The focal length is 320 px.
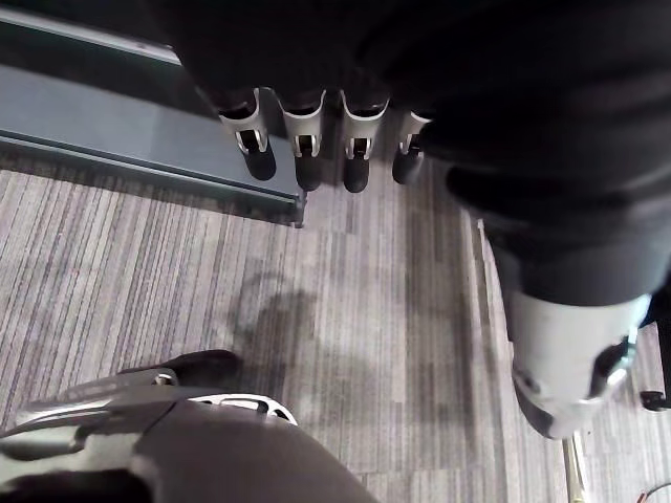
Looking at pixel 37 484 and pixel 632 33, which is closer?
pixel 632 33

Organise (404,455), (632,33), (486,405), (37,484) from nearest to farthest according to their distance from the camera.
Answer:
(632,33), (37,484), (404,455), (486,405)

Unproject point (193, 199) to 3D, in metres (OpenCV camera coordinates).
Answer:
(-0.287, -0.118, 0.605)

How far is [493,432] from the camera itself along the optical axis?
0.695 meters

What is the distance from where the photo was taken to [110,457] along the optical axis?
12.2 cm

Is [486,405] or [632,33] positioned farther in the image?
[486,405]

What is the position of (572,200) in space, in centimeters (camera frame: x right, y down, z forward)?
(4.4, -1.2, 6.1)

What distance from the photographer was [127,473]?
0.371 feet

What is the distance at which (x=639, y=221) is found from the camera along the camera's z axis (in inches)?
2.37

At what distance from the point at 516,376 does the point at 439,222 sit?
0.722m

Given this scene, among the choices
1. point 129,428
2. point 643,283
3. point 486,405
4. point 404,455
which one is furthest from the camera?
point 486,405

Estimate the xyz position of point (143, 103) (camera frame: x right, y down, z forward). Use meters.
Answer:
(-0.307, -0.242, 0.486)

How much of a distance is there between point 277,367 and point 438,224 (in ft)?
1.650

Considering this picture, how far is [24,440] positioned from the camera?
0.432 ft

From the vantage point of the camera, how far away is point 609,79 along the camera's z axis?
47 millimetres

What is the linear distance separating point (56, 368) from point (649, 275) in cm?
67.2

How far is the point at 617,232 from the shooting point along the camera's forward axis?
2.45 inches

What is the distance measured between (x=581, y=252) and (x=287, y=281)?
0.583m

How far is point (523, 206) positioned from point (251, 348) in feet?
1.877

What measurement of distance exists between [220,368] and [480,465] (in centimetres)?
56.6

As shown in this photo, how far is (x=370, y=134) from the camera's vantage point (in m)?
0.146

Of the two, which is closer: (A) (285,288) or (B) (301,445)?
(B) (301,445)

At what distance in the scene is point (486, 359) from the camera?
736 millimetres
